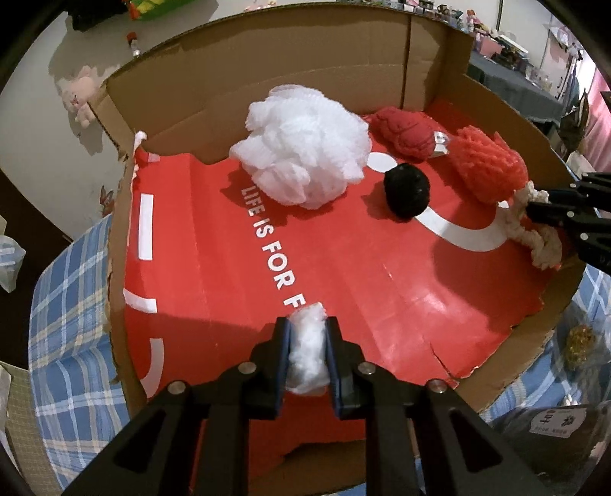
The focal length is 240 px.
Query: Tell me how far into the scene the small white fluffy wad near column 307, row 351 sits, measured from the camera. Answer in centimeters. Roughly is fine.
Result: About 10 centimeters.
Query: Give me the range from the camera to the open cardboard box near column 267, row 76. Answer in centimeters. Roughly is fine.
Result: About 15 centimeters.
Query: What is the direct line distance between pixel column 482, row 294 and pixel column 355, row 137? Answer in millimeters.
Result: About 140 millimeters.
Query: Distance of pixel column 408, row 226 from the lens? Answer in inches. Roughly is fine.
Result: About 6 inches.
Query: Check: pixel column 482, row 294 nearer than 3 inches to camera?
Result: No.
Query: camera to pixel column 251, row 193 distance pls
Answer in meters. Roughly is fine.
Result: About 0.19 meters.
